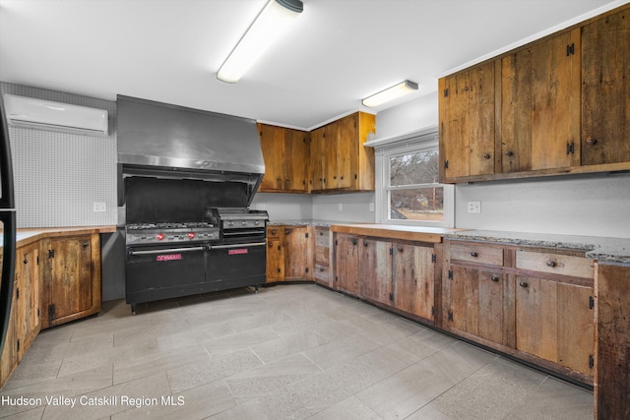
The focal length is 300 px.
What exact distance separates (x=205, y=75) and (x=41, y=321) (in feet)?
8.87

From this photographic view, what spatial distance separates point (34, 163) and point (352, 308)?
3794mm

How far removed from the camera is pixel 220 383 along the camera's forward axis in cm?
198

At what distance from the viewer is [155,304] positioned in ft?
11.5

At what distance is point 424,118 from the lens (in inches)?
142

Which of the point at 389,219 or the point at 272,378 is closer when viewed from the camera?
the point at 272,378

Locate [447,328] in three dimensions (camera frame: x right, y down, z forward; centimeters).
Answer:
(114, 102, 262)

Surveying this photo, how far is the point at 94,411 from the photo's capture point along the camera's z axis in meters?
1.71

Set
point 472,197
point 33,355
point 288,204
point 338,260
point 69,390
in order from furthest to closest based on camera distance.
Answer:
point 288,204 → point 338,260 → point 472,197 → point 33,355 → point 69,390

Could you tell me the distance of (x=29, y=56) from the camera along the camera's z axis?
8.66 feet

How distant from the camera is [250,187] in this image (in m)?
4.38

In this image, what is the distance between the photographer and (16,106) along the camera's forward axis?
9.87ft

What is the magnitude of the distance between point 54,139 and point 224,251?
2.23 metres

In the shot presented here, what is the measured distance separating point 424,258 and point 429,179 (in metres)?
1.21

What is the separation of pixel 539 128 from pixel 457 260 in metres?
1.20

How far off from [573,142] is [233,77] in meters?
2.88

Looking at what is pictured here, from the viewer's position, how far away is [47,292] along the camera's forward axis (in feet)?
9.13

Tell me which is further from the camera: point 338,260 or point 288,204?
point 288,204

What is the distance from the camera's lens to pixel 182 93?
3.49 m

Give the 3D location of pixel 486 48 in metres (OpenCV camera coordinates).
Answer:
(1.45, -1.36, 2.56)

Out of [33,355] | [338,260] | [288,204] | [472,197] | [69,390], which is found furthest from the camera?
[288,204]

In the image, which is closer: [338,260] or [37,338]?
[37,338]

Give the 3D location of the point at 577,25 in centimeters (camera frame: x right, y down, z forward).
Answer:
(186, -131, 215)
